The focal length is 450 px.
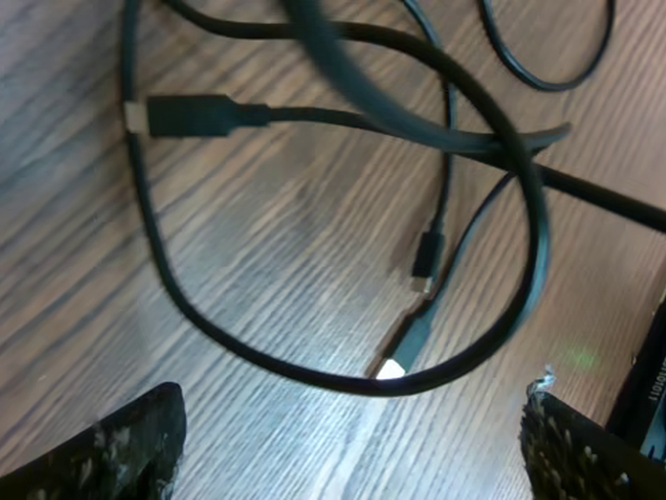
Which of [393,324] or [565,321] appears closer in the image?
[393,324]

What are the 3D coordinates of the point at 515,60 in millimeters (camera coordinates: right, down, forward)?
(101, -105, 243)

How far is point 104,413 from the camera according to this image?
6.22 inches

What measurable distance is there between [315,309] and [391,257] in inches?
1.79

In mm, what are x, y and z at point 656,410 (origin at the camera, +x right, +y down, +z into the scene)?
(230, 114, 303)

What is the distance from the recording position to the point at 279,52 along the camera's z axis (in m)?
0.180

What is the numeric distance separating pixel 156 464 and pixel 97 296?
3.41 inches

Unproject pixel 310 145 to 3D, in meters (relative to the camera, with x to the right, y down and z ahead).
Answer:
(-0.009, -0.044, 0.189)

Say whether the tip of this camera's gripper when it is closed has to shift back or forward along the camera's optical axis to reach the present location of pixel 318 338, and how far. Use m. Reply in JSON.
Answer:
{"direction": "forward", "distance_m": 0.102}

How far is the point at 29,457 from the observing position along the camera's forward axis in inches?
5.83

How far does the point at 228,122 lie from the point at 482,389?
7.84 inches

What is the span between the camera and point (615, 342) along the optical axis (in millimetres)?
322

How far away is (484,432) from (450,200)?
0.137 meters

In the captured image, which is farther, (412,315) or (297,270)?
(412,315)

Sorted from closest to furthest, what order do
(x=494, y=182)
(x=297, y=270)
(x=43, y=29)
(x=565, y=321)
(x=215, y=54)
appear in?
(x=43, y=29) → (x=215, y=54) → (x=297, y=270) → (x=494, y=182) → (x=565, y=321)

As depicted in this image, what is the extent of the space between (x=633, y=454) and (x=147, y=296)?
148 millimetres

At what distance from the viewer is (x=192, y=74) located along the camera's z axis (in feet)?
0.540

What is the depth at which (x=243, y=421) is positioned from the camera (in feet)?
0.599

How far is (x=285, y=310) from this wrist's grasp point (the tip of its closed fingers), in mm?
97

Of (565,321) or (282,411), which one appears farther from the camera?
(565,321)

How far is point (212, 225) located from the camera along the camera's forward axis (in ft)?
0.564

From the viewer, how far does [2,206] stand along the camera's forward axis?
14.1 centimetres

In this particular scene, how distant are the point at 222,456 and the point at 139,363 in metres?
0.051

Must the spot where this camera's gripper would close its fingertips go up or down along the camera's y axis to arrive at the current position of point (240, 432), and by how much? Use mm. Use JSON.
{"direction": "down", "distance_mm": 39}

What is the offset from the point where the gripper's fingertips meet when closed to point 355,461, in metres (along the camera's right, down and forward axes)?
(0.006, 0.066, 0.116)

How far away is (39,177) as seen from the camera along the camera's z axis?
145 mm

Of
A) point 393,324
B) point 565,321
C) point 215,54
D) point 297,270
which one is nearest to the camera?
point 215,54
